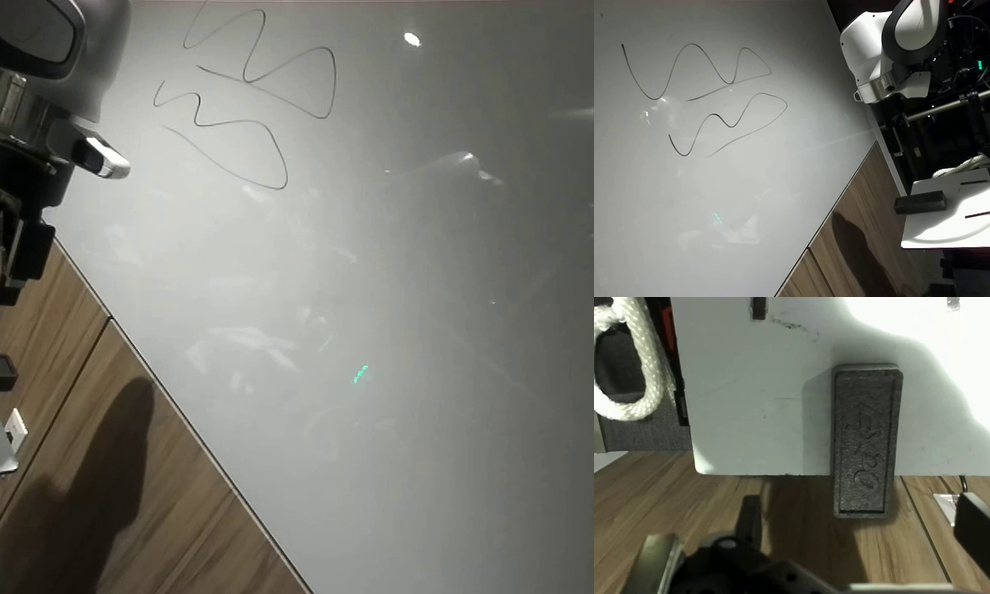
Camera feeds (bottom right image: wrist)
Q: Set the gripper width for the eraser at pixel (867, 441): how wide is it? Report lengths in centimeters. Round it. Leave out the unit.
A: 5
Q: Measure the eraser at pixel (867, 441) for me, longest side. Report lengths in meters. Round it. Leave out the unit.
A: 0.13
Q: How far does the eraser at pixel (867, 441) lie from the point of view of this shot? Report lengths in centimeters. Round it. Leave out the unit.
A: 28
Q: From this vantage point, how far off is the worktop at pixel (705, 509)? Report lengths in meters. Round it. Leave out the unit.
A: 0.85
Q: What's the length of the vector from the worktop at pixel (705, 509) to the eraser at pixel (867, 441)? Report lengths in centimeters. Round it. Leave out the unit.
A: 64
